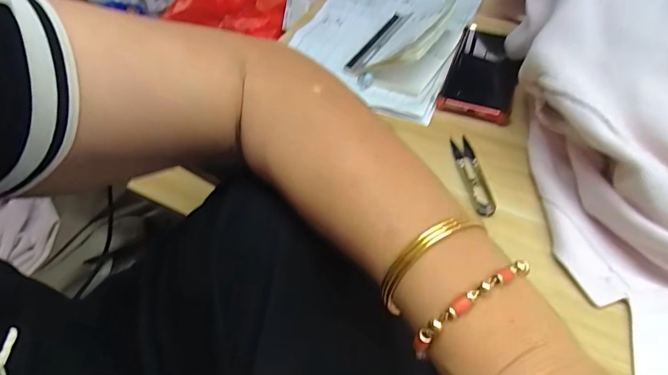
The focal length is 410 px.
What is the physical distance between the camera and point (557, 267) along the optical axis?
343 mm

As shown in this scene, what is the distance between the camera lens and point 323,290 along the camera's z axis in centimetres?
25.2

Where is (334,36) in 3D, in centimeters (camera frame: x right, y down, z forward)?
(0.0, -21.3, 57.0)

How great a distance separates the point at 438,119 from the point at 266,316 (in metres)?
0.297

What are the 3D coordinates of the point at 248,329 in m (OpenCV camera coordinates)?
(-0.057, 0.094, 0.267)

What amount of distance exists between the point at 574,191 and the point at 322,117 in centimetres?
30.0

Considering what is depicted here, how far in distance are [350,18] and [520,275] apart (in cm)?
46.3

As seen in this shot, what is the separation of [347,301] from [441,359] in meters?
0.098

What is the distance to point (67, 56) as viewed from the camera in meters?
0.172

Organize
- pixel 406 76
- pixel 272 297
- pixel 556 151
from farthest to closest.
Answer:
pixel 406 76
pixel 556 151
pixel 272 297

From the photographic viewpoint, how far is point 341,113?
0.210 meters

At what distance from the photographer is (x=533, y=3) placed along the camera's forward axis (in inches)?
16.65

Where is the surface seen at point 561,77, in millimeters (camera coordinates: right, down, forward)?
(189, -92, 336)

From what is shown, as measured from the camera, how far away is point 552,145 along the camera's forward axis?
405mm

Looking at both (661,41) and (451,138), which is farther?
(451,138)

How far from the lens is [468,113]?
1.451ft

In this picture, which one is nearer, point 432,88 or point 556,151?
point 556,151

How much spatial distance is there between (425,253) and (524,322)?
0.149 feet

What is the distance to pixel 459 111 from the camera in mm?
445

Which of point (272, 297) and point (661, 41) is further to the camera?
point (661, 41)

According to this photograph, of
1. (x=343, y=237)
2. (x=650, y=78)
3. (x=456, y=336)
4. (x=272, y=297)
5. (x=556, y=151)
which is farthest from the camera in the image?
(x=556, y=151)

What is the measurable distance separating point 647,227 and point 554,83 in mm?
133

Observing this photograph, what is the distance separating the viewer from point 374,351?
0.261 m
